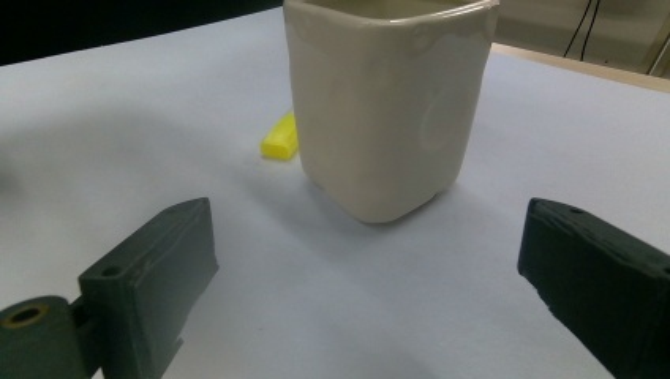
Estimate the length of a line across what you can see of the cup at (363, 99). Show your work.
Physical span ≈ 9.5 cm
Opposite edges: (291, 88), (473, 118)
Span in the image = √((473 − 291)² + (118 − 88)²) = 184 px
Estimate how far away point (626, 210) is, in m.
0.194
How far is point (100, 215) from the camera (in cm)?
20.9
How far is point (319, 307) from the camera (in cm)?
15.5
